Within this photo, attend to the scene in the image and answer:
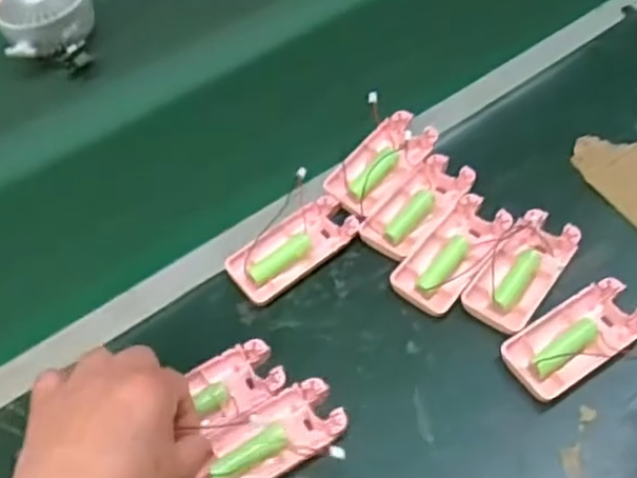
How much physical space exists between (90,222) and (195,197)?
88mm

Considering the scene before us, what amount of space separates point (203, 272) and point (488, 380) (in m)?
0.215

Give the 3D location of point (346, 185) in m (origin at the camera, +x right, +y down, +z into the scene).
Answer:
(0.022, -0.040, 0.540)

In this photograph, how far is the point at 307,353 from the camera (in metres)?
0.479

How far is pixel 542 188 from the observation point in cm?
53.7

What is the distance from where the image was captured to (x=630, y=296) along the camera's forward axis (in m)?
0.477

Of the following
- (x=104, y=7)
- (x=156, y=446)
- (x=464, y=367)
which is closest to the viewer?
(x=156, y=446)

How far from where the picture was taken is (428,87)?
63.3 centimetres

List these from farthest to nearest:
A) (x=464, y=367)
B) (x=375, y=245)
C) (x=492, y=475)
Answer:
1. (x=375, y=245)
2. (x=464, y=367)
3. (x=492, y=475)

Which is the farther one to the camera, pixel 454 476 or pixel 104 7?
pixel 104 7

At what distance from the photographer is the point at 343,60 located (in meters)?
0.677

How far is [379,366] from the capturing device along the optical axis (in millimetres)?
467

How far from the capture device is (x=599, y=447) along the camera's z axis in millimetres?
416

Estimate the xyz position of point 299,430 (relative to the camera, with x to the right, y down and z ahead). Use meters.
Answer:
(-0.012, 0.118, 0.446)

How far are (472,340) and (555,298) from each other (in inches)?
2.59

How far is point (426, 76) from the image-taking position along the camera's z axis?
641 mm

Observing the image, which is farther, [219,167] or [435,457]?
[219,167]

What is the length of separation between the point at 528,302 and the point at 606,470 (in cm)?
11.5

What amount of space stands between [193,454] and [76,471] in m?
0.087

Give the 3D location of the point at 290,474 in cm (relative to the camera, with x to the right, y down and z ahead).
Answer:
(-1.7, 14.2, 43.3)

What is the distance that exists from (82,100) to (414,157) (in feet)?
1.092

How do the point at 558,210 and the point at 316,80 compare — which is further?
the point at 316,80

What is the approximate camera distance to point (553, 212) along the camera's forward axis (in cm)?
52.4
